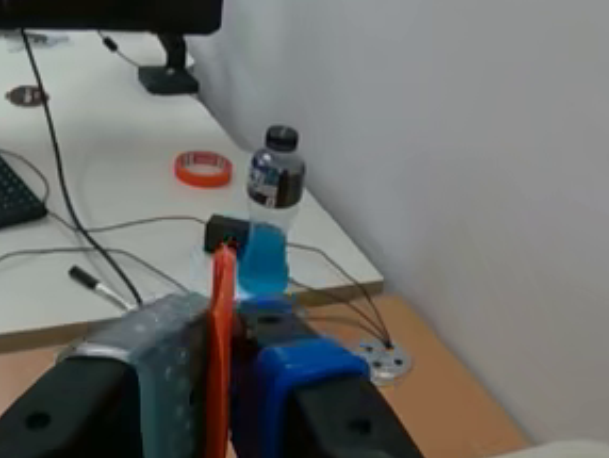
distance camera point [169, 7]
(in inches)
53.6
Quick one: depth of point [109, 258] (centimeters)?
110.0
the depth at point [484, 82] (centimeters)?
95.2
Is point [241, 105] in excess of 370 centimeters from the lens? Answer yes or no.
no
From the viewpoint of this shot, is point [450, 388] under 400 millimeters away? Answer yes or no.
no
